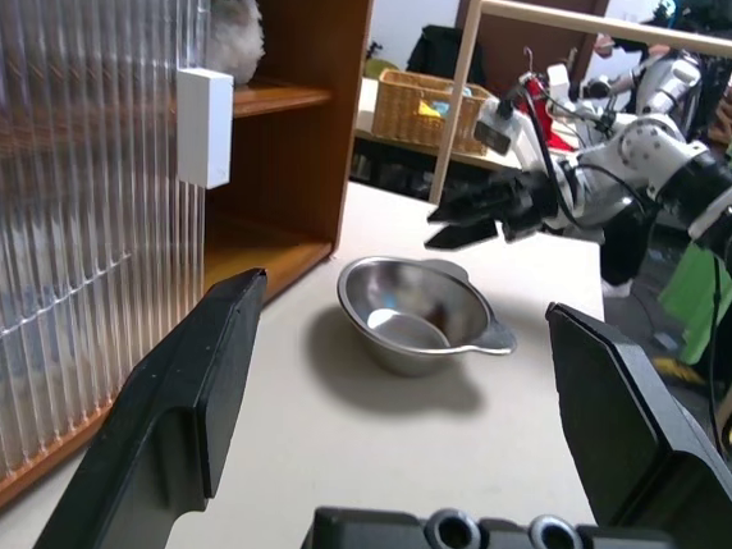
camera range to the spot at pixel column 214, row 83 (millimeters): 240
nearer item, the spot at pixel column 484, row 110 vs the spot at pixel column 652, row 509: spot at pixel column 652, row 509
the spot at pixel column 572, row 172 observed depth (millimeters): 440
